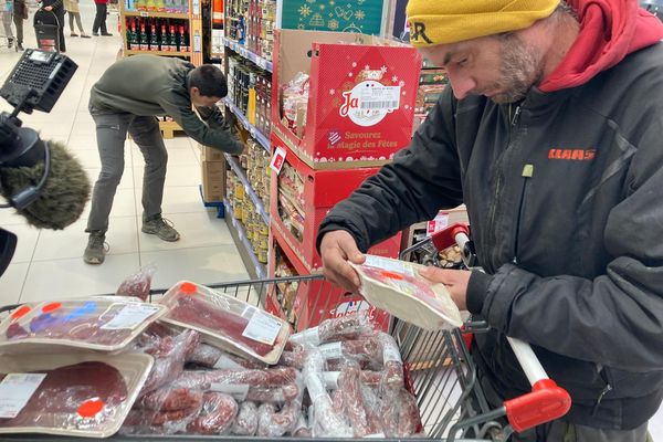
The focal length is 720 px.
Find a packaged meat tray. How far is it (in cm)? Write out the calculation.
Pixel: (227, 322)
Edge pixels: (164, 295), (284, 346)
Size in the image = √((284 - 164)² + (346 - 295)²) = 130 px
Physical size ≈ 28.3 cm
Distance = focal length × physical size / size in the image = 720 × 28.3 / 130 = 156.7 cm
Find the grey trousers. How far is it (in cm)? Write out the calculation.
Pixel: (116, 164)
Edge pixels: (105, 232), (134, 115)
Size in the image = √((134 - 105)² + (232 - 115)²) = 121 px
Physical size ≈ 61.7 cm
Distance = focal length × physical size / size in the image = 720 × 61.7 / 121 = 367.1 cm
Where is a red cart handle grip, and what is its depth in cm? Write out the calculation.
Pixel: (538, 406)
Edge pixels: (507, 418), (567, 392)
Size in the image = √((567 - 507)² + (418 - 392)²) = 65 px
Physical size ≈ 10.9 cm
Distance = focal length × physical size / size in the image = 720 × 10.9 / 65 = 120.7 cm
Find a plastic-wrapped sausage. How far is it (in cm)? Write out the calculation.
Pixel: (335, 329)
Edge pixels: (291, 340), (370, 322)
Size in the image = √((370 - 291)² + (340 - 322)²) = 81 px
Physical size ≈ 18.7 cm
Distance = focal length × physical size / size in the image = 720 × 18.7 / 81 = 166.2 cm
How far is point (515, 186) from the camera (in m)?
1.42
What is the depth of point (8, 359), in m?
1.36
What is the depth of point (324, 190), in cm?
230.1
